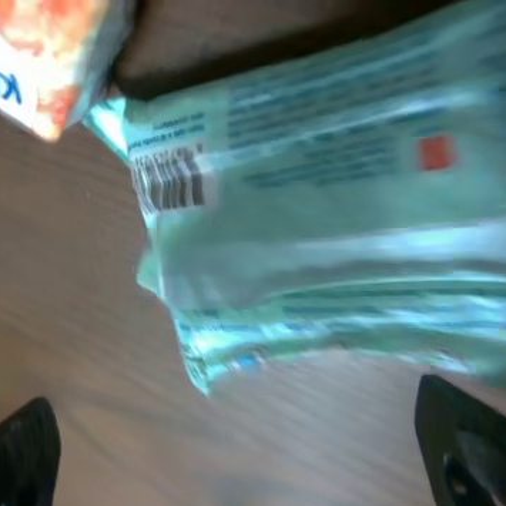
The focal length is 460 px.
In the wrist camera image, pointing straight at the packet at (30,49) requires the gripper to move up.
Moving straight along its axis, the tool tip reaches the level of the packet at (30,49) after 1.1 inches.
The left/right displacement of the packet at (30,49) relative to the tool tip is 1.5 inches to the left.
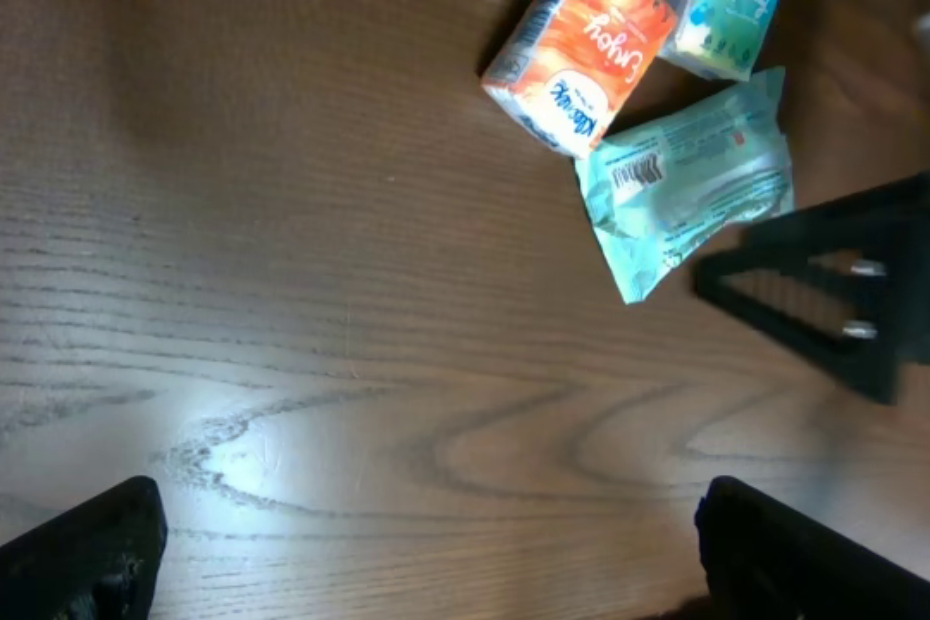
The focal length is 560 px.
In the wrist camera image, pointing straight at the teal tissue pack at (688,174) requires the gripper to move up.
Moving straight along its axis, the tool tip reaches the level of the teal tissue pack at (688,174) after 7.6 inches.
The left/right displacement of the teal tissue pack at (688,174) relative to the tool tip is 4.8 inches to the right.
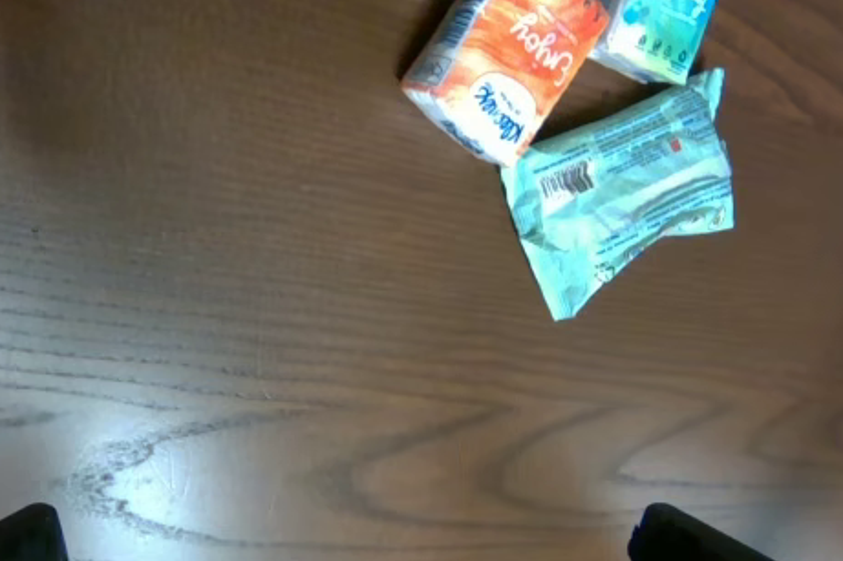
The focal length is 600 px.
In the wrist camera image, pointing straight at the orange box at (498,63) requires the gripper to move up.
Moving straight along its axis, the tool tip reaches the level of the orange box at (498,63) after 6.6 inches.
The left/right displacement of the orange box at (498,63) relative to the tool tip is 2.3 inches to the right.
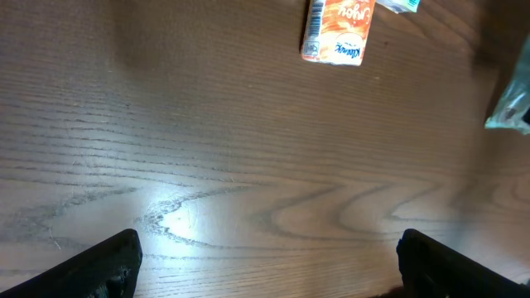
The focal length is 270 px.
In the wrist camera image, pointing straight at the orange box at (339,17) requires the gripper to move up.
Moving straight along its axis, the tool tip reaches the level of the orange box at (339,17) after 6.9 inches.
The left/right displacement of the orange box at (339,17) relative to the tool tip is 2.4 inches to the right.
